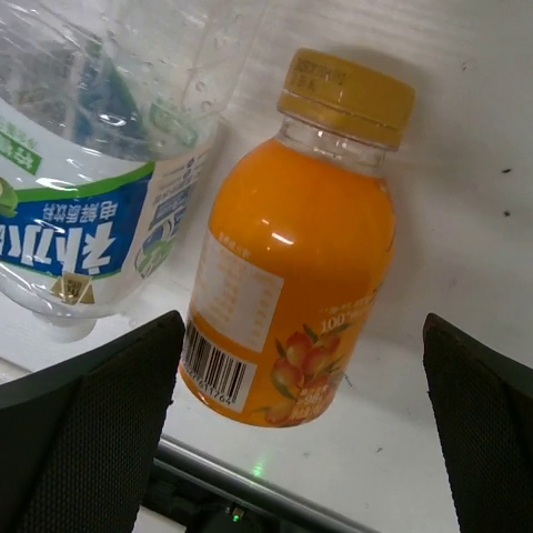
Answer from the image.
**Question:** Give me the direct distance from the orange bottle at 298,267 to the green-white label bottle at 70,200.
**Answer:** 7.5 cm.

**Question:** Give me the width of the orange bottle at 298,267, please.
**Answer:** 5.8 cm.

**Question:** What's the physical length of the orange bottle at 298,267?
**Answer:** 11.5 cm.

